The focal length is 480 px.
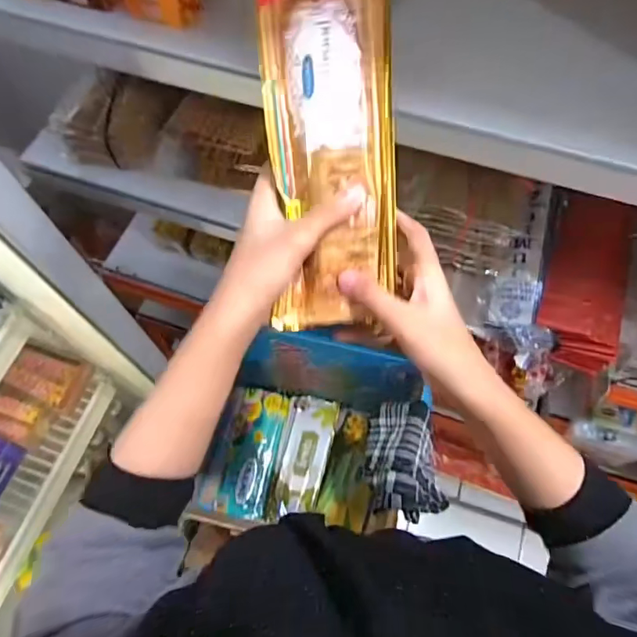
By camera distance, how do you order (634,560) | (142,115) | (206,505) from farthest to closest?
(206,505) > (142,115) > (634,560)

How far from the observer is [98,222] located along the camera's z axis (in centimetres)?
166.4

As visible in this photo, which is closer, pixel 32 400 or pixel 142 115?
pixel 142 115

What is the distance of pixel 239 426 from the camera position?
38.69 inches

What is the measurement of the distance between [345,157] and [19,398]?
756mm

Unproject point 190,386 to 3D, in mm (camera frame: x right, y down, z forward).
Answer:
(-84, 45, 316)

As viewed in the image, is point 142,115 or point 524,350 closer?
point 524,350

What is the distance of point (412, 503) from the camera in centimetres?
63.2

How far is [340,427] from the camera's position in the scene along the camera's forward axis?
0.992m

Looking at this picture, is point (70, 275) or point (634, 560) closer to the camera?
point (634, 560)

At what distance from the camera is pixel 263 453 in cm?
95.8

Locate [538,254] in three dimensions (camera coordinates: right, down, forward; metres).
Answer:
(0.261, -0.076, 0.566)

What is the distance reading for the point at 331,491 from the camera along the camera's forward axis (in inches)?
34.62

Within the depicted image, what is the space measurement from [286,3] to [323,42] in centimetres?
4.1

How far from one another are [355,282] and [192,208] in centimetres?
47.0

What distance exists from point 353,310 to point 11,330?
1.738 ft

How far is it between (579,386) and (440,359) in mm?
657

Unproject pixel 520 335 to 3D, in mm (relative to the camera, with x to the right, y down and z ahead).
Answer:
(224, 19, 529)

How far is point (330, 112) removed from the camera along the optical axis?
1.065 ft

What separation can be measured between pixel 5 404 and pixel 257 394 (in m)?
0.449

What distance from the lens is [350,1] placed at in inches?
12.47

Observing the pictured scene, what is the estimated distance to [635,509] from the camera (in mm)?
340

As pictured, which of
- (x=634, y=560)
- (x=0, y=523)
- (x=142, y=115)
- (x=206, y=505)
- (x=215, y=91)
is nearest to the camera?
(x=634, y=560)
